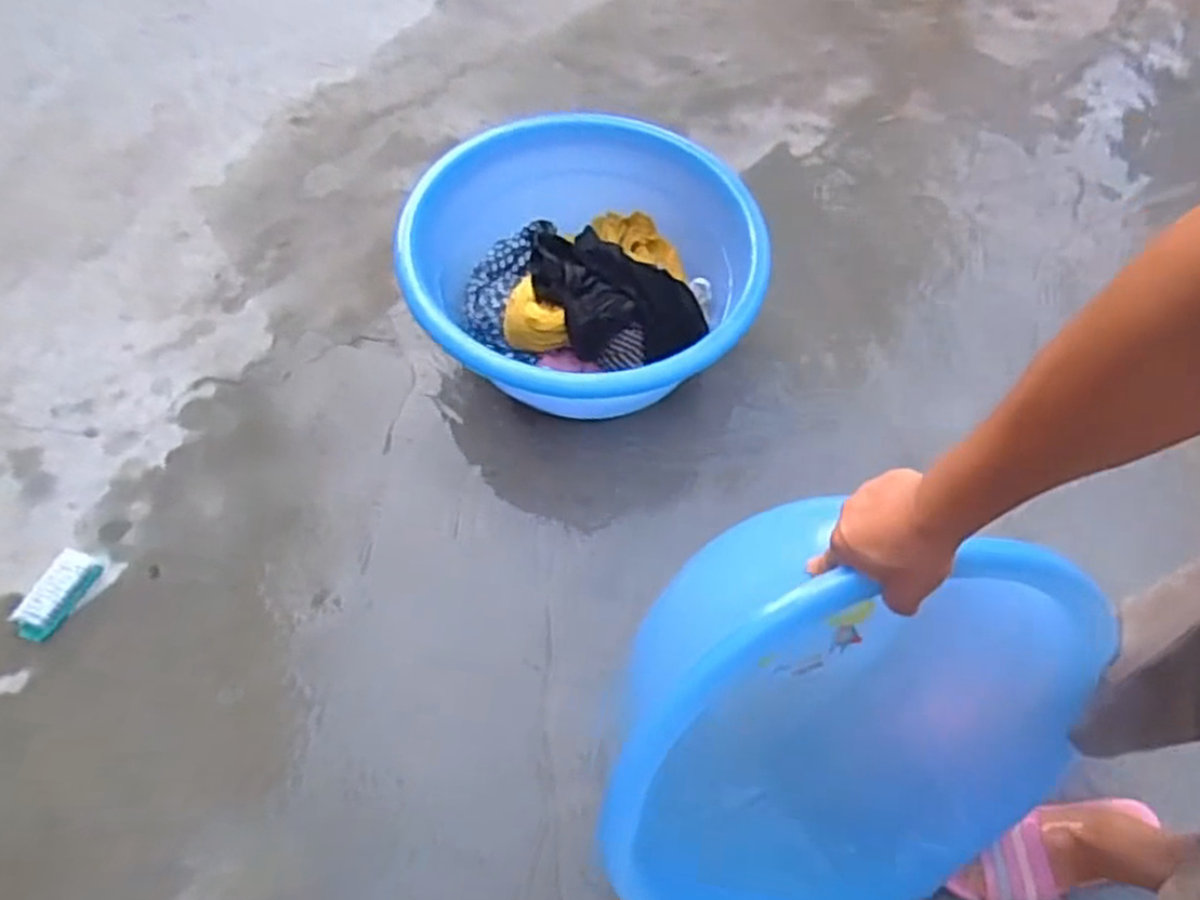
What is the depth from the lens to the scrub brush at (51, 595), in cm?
91.5
